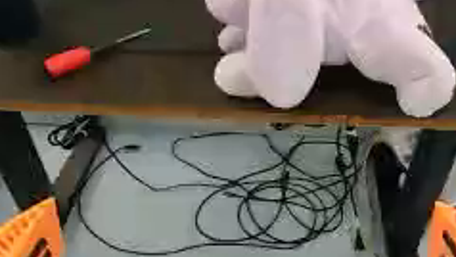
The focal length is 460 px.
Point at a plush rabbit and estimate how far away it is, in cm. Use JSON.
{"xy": [294, 18], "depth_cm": 47.5}
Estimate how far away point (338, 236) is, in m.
1.15
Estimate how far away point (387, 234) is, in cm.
105.7
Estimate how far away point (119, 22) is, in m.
0.71
